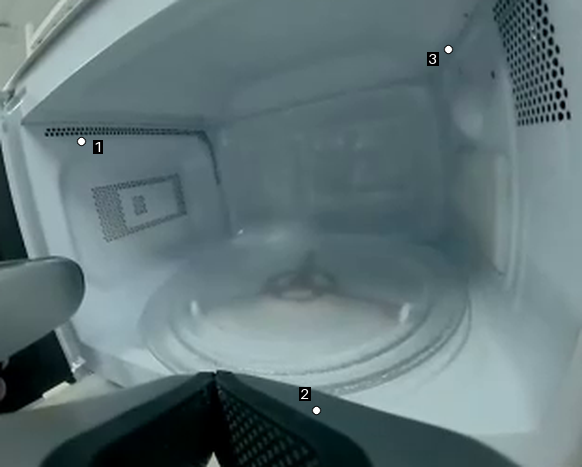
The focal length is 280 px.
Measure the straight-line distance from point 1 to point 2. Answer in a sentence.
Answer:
The direct distance between point 1 and point 2 works out to 23.9 cm.
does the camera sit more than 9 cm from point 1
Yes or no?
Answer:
yes
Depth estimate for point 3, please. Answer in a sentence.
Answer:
From the lens, point 3 is about 17.7 cm away.
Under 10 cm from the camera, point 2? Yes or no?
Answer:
yes
